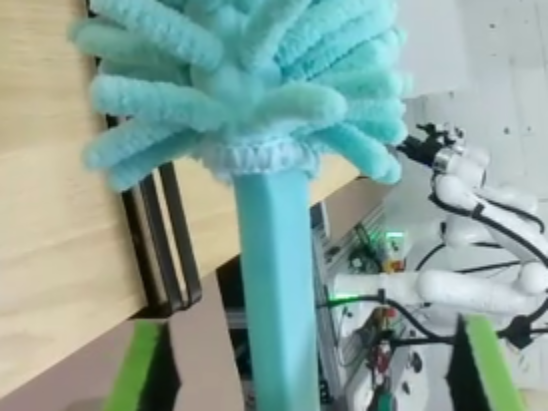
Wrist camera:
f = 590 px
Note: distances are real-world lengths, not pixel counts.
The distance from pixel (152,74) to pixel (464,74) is 207 cm.
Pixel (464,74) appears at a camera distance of 202 cm.
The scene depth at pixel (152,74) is 13 cm.
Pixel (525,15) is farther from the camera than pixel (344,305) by 100 cm.
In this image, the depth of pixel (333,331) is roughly 192 cm.
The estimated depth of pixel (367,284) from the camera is 197 cm.
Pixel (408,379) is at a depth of 254 cm.
